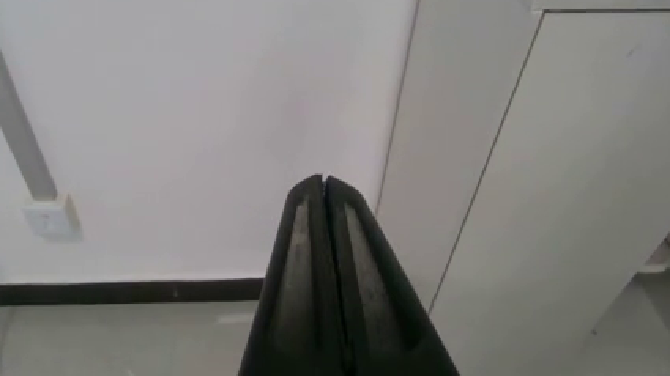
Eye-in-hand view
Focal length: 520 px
[INFO] closer: the surface at (79, 321) or the surface at (27, 5): The surface at (27, 5).
[INFO] closer: the surface at (625, 263) or the surface at (656, 304): The surface at (625, 263).
[INFO] the surface at (618, 329) distance to camera: 102.9 centimetres.
[INFO] depth at the surface at (183, 323): 108.1 centimetres.
[INFO] the surface at (183, 323) to the surface at (104, 309) dist: 18.1 centimetres.
[INFO] depth of the surface at (104, 309): 107.7 centimetres.
[INFO] distance the surface at (79, 321) to the surface at (618, 329): 110.1 centimetres.
